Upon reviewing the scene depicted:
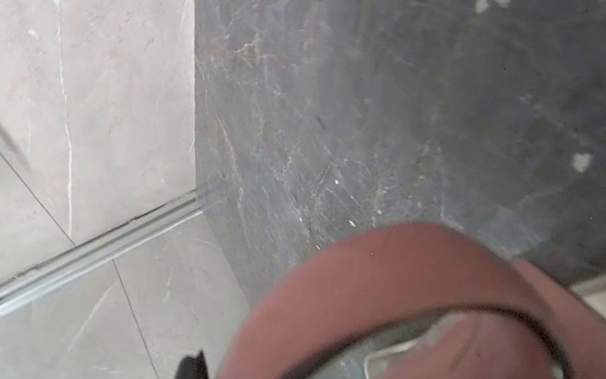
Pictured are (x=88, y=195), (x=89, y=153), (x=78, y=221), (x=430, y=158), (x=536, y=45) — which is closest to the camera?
(x=536, y=45)

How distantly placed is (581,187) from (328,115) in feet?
0.438

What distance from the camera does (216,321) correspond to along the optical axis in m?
0.775

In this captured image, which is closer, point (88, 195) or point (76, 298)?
point (88, 195)

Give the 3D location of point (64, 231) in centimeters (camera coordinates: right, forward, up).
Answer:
(-38.9, 66.0, -6.4)

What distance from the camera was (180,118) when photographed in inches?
22.67

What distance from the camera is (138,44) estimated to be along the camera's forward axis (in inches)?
16.20

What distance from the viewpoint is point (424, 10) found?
0.550 ft

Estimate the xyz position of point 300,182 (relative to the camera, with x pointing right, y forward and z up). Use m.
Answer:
(-0.005, 0.335, 0.006)

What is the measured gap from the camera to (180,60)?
1.543 ft

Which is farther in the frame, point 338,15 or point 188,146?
point 188,146

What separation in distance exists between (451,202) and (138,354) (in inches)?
26.49

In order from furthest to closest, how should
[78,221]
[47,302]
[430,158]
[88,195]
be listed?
[47,302]
[78,221]
[88,195]
[430,158]

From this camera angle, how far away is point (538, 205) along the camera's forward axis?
0.556 feet

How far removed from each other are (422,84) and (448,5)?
0.034 metres

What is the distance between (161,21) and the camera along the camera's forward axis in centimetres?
40.5

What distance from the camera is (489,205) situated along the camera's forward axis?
18.9cm

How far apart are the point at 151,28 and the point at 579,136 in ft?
1.227

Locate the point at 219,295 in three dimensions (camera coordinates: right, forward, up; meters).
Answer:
(-0.157, 0.793, -0.175)

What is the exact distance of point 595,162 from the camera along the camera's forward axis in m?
0.146

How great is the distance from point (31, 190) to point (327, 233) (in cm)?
41.0

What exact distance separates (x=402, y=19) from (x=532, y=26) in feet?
0.168
